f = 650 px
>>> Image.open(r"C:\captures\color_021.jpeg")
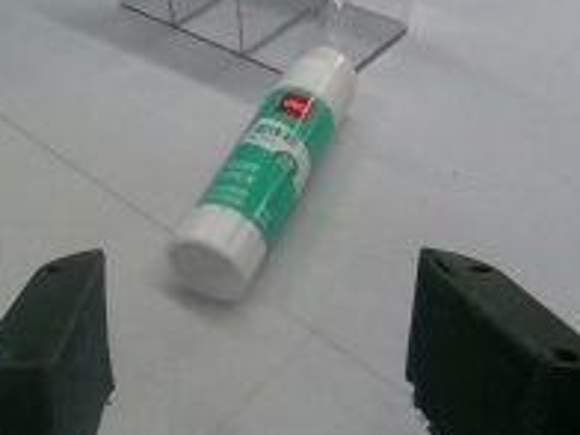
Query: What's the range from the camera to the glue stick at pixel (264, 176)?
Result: 187 mm
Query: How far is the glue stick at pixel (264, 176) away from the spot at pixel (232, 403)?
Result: 65 mm
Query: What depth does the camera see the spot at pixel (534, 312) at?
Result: 84 mm
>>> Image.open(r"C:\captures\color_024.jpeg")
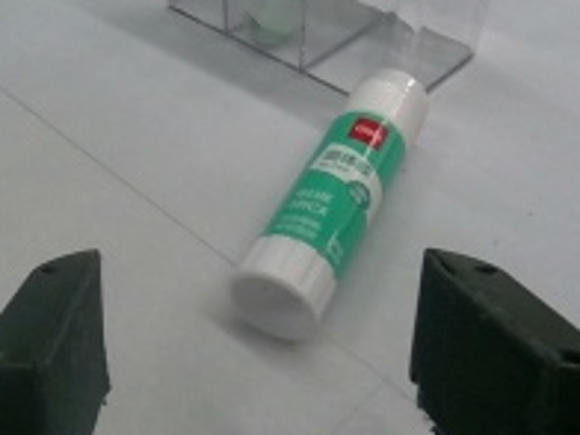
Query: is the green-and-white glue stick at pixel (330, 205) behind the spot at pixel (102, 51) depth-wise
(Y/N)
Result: N
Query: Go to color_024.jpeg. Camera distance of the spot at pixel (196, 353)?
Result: 169 mm
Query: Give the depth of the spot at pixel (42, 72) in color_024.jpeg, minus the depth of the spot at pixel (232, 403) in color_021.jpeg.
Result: 96 mm
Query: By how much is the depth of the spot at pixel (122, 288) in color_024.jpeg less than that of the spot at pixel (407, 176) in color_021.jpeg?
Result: 37 mm
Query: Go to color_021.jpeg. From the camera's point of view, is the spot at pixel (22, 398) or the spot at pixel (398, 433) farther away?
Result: the spot at pixel (398, 433)
